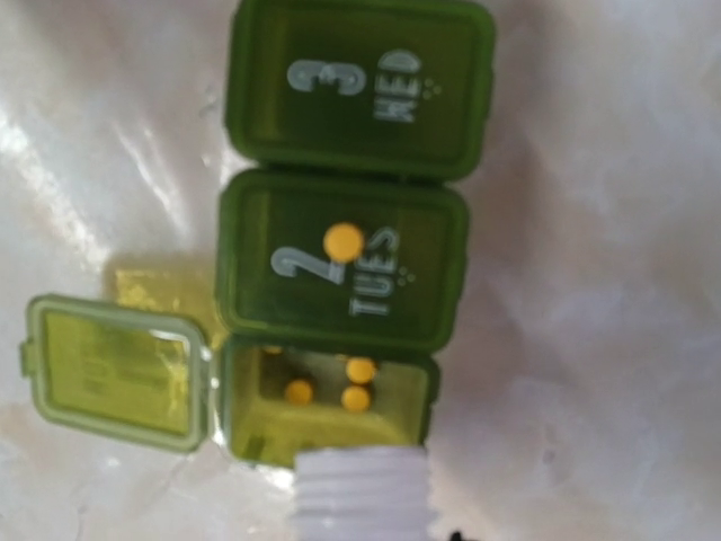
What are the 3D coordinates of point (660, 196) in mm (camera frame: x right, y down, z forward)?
(64, -16, 111)

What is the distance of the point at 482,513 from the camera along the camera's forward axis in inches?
5.26

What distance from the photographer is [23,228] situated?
0.122 meters

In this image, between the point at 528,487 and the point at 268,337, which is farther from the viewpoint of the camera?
the point at 528,487

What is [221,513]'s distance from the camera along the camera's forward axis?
13.9 centimetres

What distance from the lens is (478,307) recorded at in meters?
0.120

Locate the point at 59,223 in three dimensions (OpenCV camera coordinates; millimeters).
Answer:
(-67, -11, 122)

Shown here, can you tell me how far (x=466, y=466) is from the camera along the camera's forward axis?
13.0cm

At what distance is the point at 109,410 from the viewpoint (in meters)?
0.112

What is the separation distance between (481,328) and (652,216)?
44 mm

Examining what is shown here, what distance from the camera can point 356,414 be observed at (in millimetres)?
114

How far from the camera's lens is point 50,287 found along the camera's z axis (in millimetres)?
126

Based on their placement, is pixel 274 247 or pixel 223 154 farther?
pixel 223 154

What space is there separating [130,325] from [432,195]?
0.199 feet

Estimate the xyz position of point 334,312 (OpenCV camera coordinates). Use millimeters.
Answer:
(-3, 7, 95)

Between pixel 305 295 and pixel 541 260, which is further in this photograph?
pixel 541 260

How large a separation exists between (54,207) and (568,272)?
114 mm

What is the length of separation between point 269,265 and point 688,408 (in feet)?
0.340

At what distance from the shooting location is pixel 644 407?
124mm

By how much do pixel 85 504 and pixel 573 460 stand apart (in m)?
0.128
